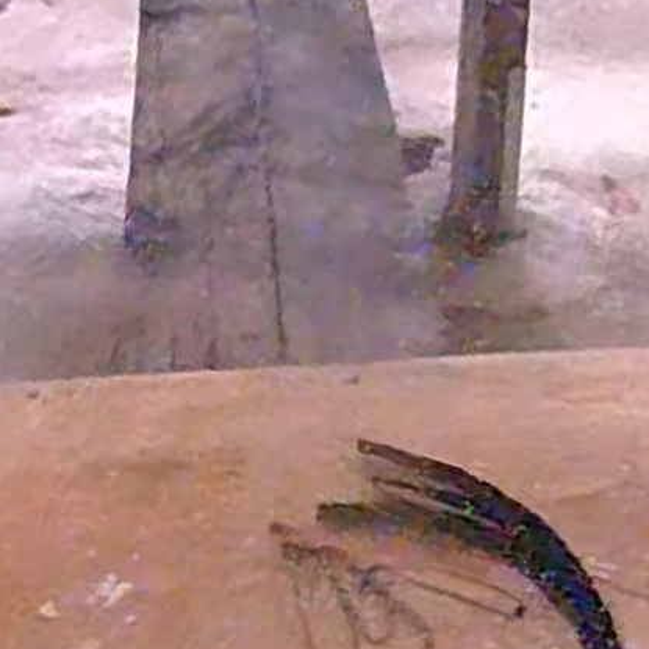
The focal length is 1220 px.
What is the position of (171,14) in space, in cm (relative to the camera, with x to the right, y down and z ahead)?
(-23.8, -47.9, 195.0)

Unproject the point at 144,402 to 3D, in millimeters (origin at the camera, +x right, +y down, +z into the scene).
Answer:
(-130, 56, 880)

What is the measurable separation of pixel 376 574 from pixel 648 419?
0.233 metres

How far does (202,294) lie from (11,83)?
159.6cm

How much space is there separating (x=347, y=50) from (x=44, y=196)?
29.96 inches

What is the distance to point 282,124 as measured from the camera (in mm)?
1718

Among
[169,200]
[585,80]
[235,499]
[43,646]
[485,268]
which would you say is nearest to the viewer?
[43,646]

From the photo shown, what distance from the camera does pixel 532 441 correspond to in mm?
825

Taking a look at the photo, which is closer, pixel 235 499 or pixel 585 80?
pixel 235 499

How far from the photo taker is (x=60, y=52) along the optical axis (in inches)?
112.63

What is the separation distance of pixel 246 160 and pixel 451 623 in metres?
1.042

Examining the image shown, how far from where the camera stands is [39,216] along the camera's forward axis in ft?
7.524

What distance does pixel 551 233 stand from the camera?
2.236 m

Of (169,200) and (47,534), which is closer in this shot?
(47,534)

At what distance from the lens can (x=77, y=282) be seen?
87.26 inches

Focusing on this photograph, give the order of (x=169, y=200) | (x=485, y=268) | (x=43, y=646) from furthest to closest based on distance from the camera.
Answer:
(x=485, y=268) → (x=169, y=200) → (x=43, y=646)

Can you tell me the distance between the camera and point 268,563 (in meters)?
0.751

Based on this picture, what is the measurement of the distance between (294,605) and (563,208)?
1.604 m

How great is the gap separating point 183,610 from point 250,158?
3.304ft

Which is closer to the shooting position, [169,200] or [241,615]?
[241,615]

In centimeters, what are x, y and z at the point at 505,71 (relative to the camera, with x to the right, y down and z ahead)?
(29.0, -40.3, 199.0)

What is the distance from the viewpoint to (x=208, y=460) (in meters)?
0.821

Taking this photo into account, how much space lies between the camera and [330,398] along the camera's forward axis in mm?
865
